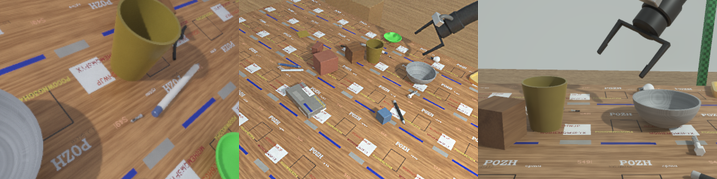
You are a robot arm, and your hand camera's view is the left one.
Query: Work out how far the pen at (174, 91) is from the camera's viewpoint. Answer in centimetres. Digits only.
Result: 26
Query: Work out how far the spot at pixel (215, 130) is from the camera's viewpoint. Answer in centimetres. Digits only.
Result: 26
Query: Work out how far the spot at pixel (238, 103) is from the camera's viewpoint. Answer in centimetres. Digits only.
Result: 30
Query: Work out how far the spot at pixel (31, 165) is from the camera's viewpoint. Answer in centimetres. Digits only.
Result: 15
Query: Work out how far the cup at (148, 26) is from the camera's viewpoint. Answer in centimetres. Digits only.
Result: 25
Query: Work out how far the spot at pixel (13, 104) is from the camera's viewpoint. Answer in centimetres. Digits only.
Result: 16
